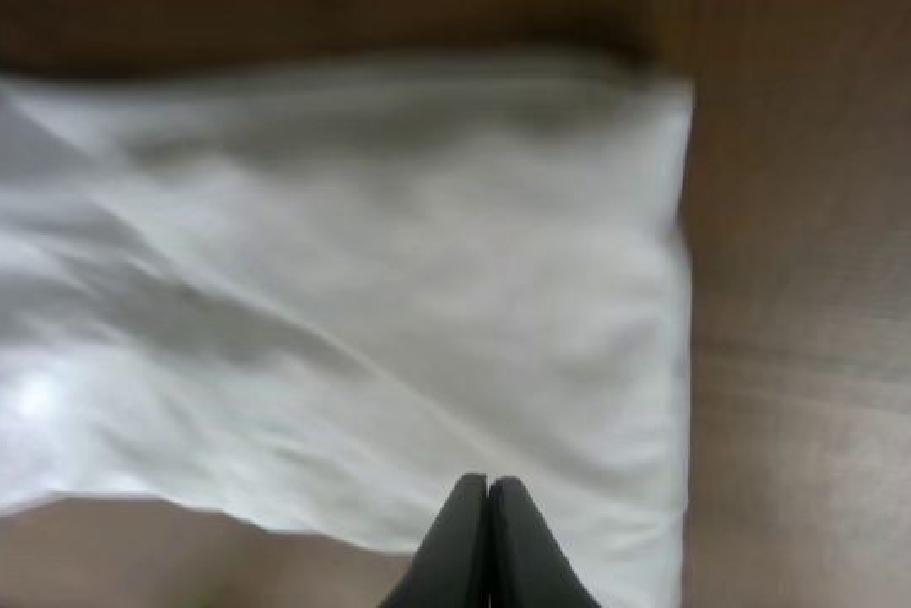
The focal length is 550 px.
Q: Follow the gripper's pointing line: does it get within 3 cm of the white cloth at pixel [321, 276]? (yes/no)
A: No.
